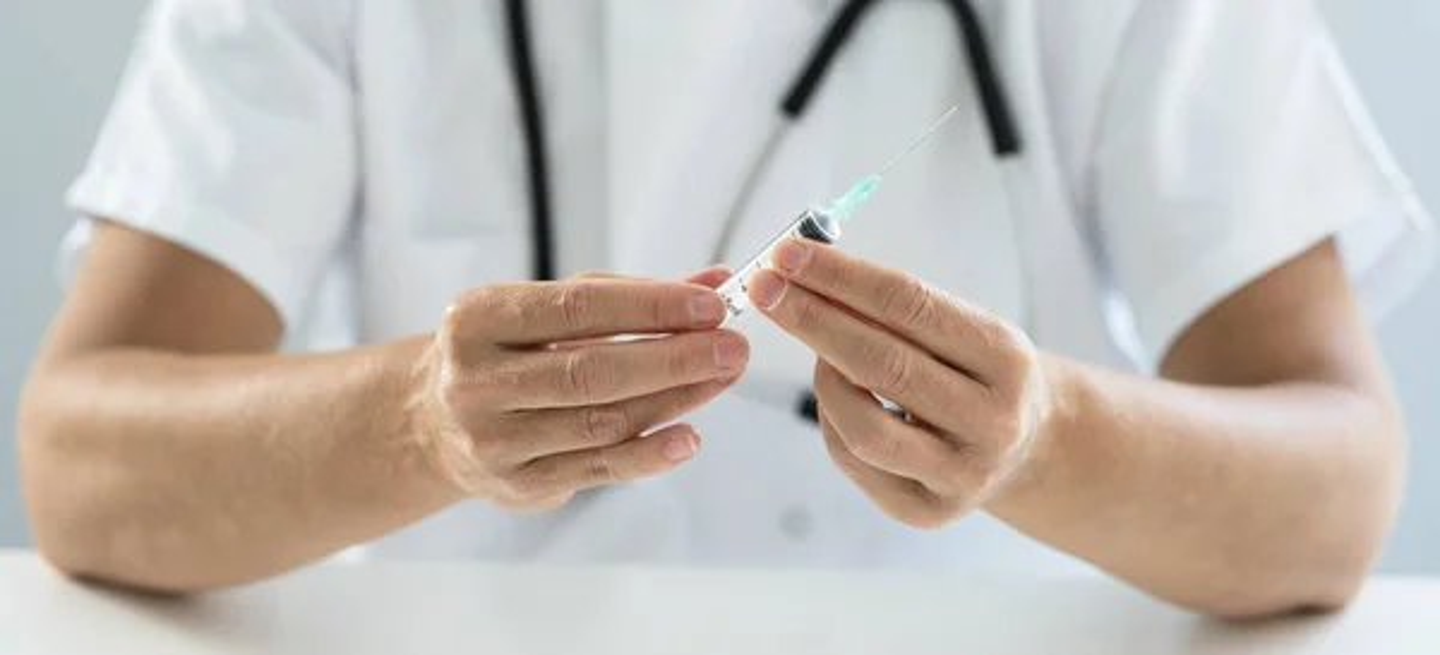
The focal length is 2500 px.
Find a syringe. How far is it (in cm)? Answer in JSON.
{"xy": [814, 226], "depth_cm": 94.5}
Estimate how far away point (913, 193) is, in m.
1.253
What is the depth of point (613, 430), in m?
0.964
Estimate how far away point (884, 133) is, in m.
1.251
